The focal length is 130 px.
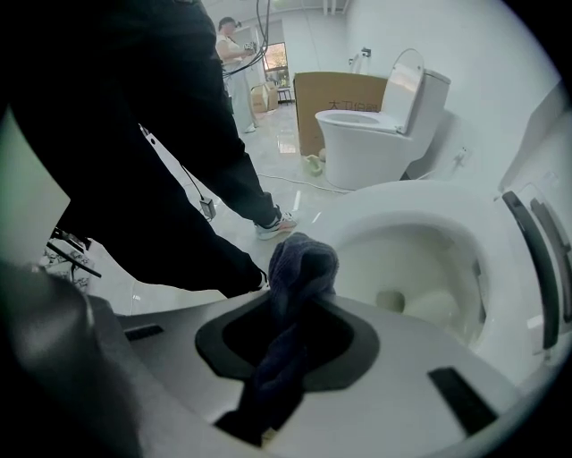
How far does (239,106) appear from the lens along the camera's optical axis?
54.76 inches

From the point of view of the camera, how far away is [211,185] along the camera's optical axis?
1.131 feet

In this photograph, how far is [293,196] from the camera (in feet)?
2.720

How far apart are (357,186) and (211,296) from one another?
1018 millimetres

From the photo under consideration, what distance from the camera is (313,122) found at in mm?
858

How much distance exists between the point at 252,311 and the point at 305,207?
721 millimetres

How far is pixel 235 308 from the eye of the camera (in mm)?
70

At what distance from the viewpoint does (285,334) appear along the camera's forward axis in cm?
8.4

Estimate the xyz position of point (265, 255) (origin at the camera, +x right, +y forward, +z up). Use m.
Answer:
(-0.109, 0.620, -0.144)

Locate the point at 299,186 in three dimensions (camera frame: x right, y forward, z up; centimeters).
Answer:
(7.2, 87.6, 25.5)

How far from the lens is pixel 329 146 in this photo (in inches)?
26.40

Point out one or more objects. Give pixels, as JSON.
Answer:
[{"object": "cloth", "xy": [299, 269]}, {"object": "seat", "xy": [407, 210]}]

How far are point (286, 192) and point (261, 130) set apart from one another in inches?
57.37

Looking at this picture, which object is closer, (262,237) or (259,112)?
(262,237)

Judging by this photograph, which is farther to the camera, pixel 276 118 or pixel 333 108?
pixel 276 118

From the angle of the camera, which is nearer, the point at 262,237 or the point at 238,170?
the point at 238,170

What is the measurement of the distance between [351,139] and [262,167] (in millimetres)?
732

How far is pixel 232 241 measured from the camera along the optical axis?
679mm
